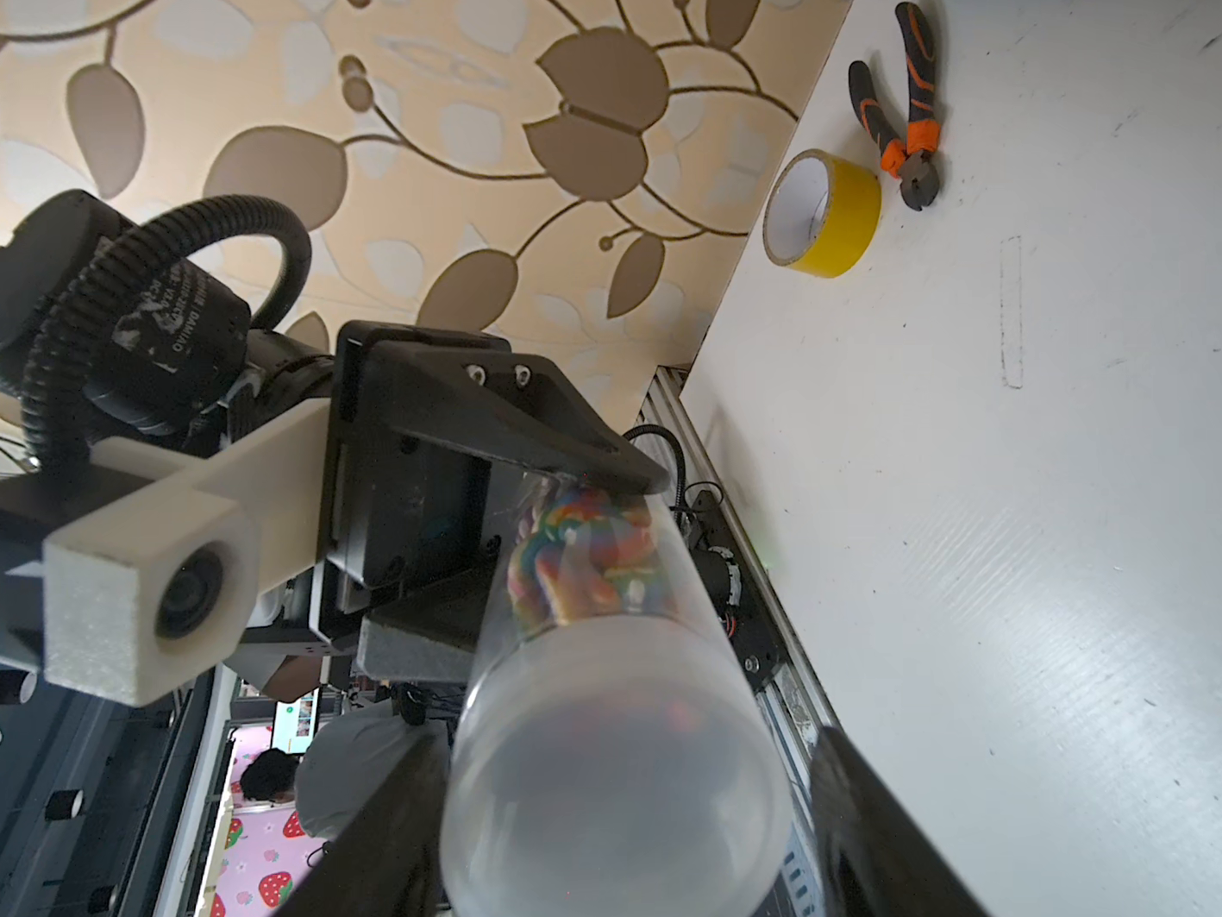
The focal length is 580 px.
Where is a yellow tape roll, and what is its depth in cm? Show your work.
Position in the image: (820, 220)
Endpoints: (769, 197), (874, 232)
Apparent span = √((874 - 769)² + (232 - 197)²) = 111 px
Physical span ≈ 9.6 cm
Distance = focal length × physical span / apparent span = 580 × 9.6 / 111 = 50.2 cm
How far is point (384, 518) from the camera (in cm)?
17.6
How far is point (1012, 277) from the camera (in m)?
0.353
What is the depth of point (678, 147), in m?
0.630
